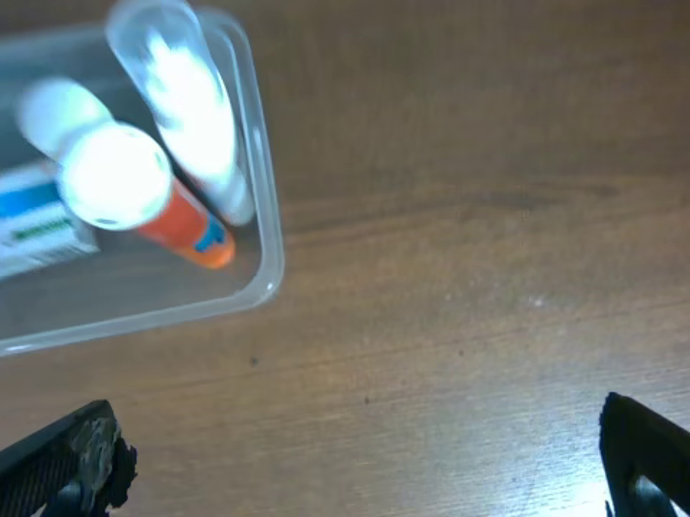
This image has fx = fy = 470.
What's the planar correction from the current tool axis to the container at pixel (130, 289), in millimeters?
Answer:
You'd move 131 mm left and 66 mm down.
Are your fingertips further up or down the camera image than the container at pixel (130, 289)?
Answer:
In the camera image, the fingertips appear further down.
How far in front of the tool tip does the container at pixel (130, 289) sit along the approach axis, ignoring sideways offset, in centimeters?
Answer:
18.0 cm more.
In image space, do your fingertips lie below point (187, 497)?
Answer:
No.
